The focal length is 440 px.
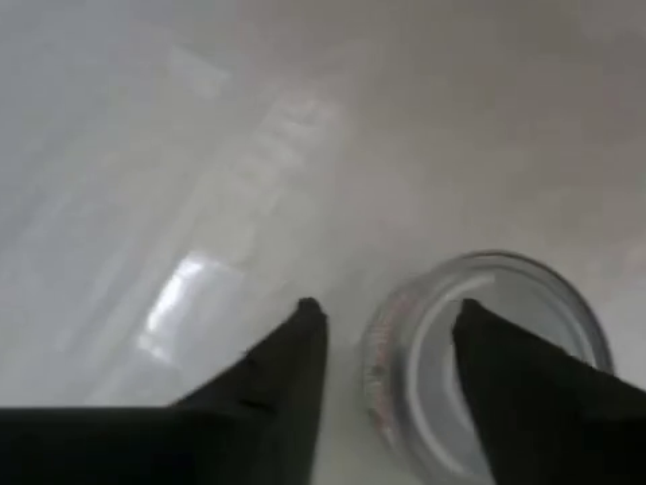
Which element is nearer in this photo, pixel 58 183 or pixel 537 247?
pixel 58 183

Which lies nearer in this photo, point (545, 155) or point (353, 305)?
point (353, 305)

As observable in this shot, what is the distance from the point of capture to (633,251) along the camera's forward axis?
20.2 cm

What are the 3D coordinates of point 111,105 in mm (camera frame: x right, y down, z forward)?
(-83, -54, 176)

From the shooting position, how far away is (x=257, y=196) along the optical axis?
0.583ft

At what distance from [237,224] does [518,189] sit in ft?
0.425

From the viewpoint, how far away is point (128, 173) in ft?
0.561

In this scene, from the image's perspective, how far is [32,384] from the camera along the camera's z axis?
0.488ft

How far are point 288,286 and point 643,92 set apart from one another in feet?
0.729

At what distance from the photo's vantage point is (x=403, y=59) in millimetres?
206

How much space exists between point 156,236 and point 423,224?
108mm

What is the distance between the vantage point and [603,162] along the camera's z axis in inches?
8.36

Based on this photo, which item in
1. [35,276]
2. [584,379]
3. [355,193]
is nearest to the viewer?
[584,379]

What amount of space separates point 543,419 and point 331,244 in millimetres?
122

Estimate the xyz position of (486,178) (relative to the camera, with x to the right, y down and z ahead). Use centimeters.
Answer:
(7.6, -3.0, 19.8)

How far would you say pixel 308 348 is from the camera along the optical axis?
0.078 m

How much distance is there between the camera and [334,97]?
195 mm

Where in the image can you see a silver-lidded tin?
(537,307)
